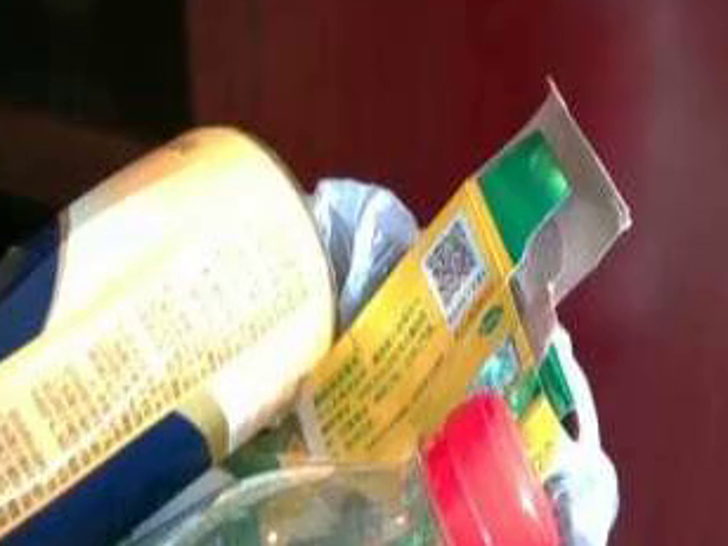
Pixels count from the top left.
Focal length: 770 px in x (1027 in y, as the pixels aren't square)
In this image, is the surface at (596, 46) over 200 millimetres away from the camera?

Yes.

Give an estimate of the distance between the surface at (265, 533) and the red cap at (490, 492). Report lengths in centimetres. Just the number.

5.1

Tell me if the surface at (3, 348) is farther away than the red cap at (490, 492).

Yes.

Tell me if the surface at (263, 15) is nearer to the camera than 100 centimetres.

Yes.

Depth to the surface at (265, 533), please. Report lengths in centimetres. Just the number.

17.7

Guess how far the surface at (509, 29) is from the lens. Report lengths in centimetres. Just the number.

44.8

